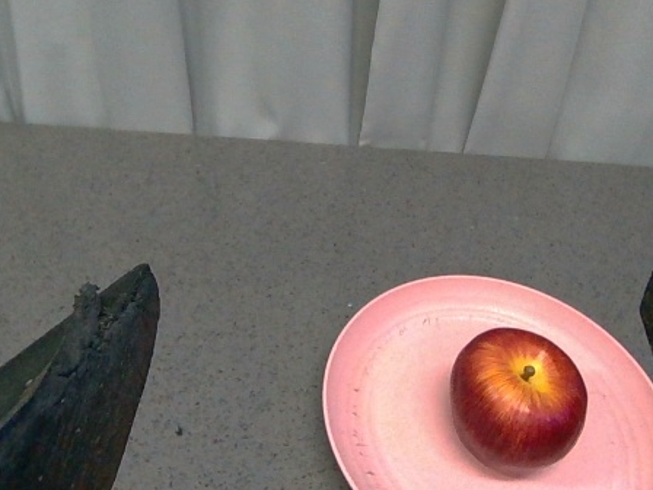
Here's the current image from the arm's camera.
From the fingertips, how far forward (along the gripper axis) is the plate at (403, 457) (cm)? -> Looks like 15.0 cm.
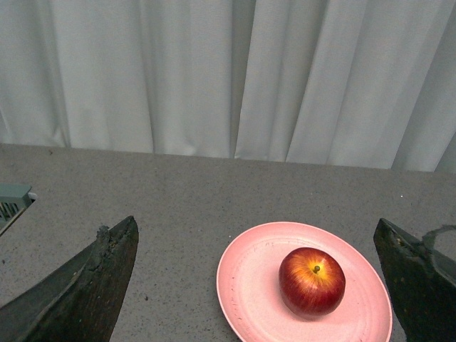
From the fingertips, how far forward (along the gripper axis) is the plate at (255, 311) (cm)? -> Looks like 14.8 cm.
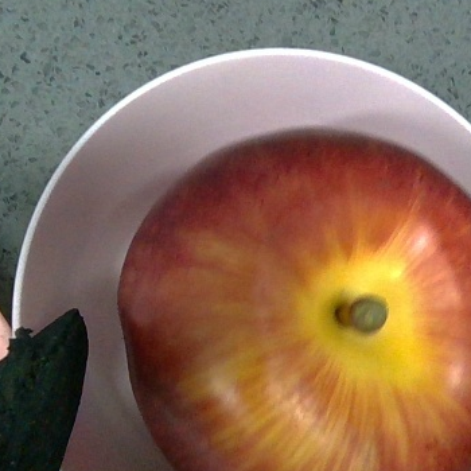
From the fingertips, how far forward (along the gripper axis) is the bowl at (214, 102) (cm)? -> Looks like 5.2 cm.
